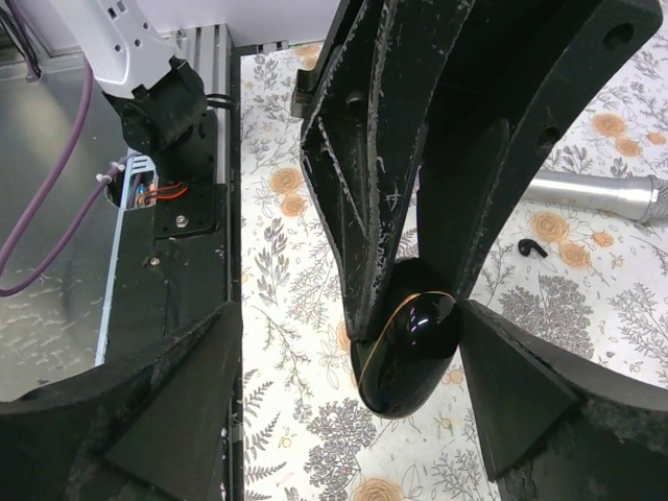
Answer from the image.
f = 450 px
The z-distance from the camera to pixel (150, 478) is 8.4 centimeters.
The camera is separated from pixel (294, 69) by 65.7 centimeters.
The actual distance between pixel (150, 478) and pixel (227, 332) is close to 5.3 centimeters.
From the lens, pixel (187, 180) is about 54.2 centimeters away.
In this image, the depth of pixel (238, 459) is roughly 38.9 centimeters.
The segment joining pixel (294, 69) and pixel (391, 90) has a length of 58.4 centimeters.
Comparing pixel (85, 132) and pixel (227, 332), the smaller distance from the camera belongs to pixel (227, 332).
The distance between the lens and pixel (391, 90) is 12.1 centimeters.
